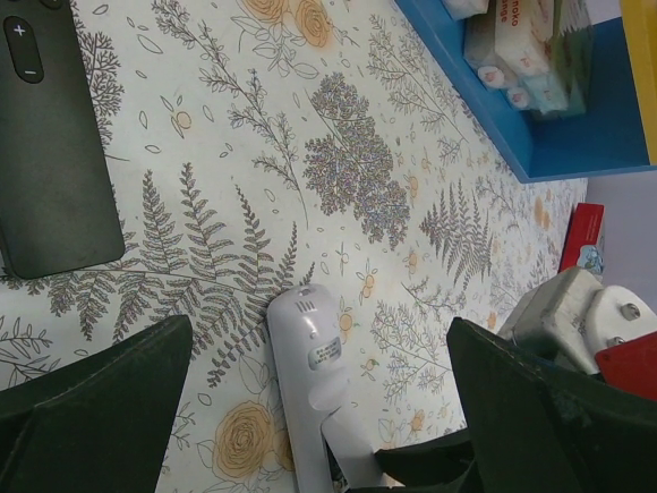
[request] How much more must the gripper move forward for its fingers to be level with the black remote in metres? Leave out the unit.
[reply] 0.046
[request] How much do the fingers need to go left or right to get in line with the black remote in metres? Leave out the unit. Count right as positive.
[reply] -0.094
